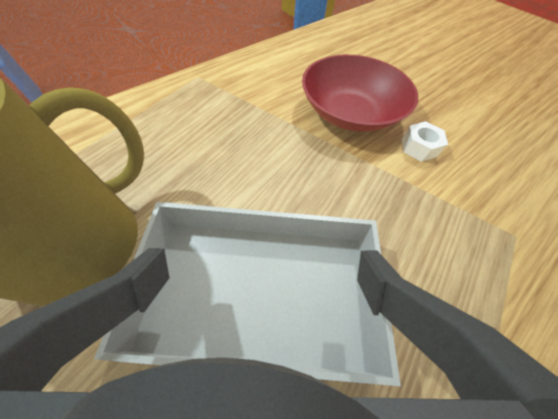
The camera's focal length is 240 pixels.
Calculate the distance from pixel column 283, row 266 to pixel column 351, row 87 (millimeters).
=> about 224 mm
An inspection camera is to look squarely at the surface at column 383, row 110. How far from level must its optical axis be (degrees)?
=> about 61°
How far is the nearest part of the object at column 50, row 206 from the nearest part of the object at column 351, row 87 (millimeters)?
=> about 146 mm
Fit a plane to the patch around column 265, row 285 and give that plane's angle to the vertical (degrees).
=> about 90°
